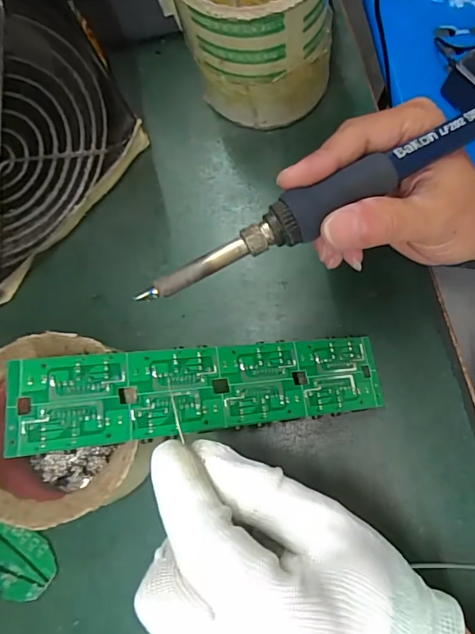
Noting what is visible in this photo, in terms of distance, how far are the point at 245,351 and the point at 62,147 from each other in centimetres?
15.2

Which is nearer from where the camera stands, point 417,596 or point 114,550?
point 417,596

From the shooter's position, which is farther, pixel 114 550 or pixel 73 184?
pixel 73 184

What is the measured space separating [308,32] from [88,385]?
0.707ft

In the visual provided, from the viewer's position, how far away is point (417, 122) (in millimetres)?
198

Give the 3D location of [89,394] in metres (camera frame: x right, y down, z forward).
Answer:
(-0.065, 0.035, 0.220)

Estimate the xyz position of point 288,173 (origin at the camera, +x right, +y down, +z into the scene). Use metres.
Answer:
(0.023, -0.060, 0.190)

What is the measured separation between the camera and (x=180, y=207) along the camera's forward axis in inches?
12.05

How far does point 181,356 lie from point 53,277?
0.122 metres

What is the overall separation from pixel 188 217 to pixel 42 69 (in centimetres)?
10.7

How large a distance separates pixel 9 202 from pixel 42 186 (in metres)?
0.020

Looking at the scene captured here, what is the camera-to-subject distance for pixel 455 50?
0.635m

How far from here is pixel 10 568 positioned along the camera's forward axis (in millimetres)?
269

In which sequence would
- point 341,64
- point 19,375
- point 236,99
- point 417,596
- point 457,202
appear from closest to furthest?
point 417,596 → point 457,202 → point 19,375 → point 236,99 → point 341,64

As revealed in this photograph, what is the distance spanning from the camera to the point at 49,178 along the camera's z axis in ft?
0.901

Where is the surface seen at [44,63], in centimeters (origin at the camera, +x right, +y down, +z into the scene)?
(-8.8, -12.0, 23.2)

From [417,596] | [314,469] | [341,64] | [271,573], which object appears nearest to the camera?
[271,573]

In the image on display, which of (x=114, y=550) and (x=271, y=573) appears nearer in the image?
(x=271, y=573)

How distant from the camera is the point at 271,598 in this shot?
13.4 centimetres

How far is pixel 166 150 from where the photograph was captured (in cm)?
31.7

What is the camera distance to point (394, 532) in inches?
9.23

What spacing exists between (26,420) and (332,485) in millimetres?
156

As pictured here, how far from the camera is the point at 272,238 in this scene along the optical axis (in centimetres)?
19.4
